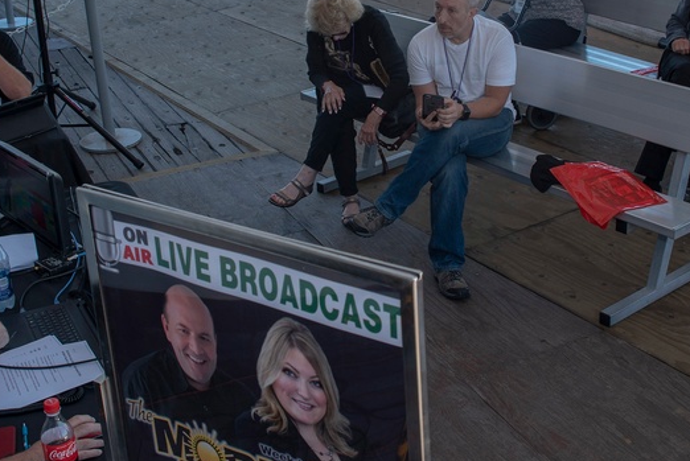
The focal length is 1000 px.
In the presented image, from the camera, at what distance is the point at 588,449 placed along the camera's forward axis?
3861mm

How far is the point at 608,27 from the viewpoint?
29.0 feet

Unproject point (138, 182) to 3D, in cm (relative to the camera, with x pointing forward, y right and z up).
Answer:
(619, -129, 30)

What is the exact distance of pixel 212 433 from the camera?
1960 millimetres

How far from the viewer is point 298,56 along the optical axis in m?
8.58

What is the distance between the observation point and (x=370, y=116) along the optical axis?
5589 mm

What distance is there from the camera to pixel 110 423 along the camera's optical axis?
6.82 feet

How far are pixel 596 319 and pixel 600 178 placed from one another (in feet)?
2.33

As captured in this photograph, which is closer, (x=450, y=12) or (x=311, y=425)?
(x=311, y=425)

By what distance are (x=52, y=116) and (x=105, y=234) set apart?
3.25m

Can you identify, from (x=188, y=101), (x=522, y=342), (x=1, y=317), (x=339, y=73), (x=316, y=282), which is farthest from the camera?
(x=188, y=101)

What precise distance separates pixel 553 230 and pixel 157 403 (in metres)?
3.93

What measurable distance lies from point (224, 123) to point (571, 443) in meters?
4.04

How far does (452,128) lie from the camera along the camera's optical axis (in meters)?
5.13

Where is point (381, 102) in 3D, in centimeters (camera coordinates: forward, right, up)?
(568, 21, 73)

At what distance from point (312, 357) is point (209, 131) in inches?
216

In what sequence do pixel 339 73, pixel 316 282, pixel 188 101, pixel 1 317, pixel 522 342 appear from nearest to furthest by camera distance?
pixel 316 282
pixel 1 317
pixel 522 342
pixel 339 73
pixel 188 101

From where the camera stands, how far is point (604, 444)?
12.8ft

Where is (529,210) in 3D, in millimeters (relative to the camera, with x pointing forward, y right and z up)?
(5863, 1075, 117)

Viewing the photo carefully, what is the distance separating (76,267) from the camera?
3.67 meters

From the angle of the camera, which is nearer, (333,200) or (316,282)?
(316,282)

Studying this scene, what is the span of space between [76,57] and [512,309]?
18.1 feet
